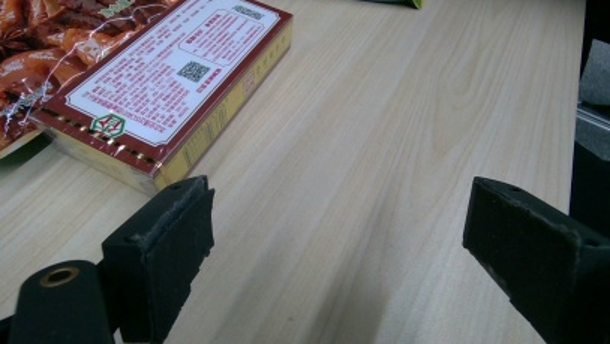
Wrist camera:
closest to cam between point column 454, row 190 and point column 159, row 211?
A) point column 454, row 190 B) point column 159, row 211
B)
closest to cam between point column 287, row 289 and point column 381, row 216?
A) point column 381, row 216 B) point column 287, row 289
B)
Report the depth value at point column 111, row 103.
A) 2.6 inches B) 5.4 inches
B)
